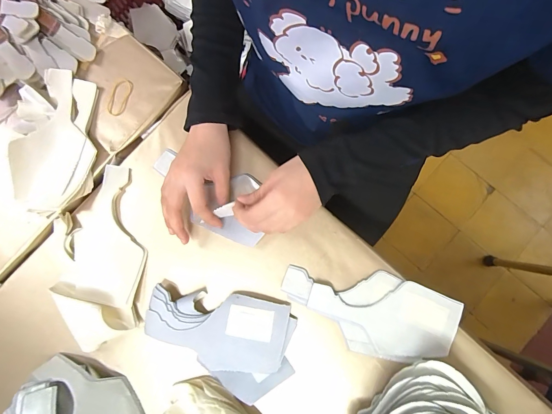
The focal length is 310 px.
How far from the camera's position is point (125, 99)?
0.440 m

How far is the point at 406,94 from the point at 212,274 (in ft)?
1.013

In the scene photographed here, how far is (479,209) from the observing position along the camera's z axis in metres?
1.077

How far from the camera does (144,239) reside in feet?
1.369

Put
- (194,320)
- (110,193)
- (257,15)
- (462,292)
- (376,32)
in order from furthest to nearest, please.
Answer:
1. (462,292)
2. (110,193)
3. (194,320)
4. (257,15)
5. (376,32)

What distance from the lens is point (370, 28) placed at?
250mm

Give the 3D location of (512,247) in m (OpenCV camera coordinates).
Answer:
(0.800, 0.139, 1.056)

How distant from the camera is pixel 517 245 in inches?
41.59

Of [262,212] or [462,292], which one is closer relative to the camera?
[262,212]

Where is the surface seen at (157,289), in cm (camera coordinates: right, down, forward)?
(-14.9, 10.4, 39.2)

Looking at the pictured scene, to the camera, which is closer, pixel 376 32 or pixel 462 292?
pixel 376 32

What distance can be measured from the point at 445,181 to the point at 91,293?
1101 millimetres

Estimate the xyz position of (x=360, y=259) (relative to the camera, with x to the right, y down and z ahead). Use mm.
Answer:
(110, 68, 406)

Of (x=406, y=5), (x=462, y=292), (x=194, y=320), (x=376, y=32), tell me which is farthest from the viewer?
(x=462, y=292)

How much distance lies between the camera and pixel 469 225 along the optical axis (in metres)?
1.074

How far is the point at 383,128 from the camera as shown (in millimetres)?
351

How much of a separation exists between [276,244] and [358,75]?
22.3cm

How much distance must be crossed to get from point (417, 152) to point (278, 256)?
0.687ft

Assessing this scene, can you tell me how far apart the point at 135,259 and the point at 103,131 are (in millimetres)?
185

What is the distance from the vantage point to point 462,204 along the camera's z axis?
1075 millimetres

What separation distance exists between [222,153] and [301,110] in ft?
0.413

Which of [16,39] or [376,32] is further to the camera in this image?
[16,39]

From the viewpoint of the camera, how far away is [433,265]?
104.1cm
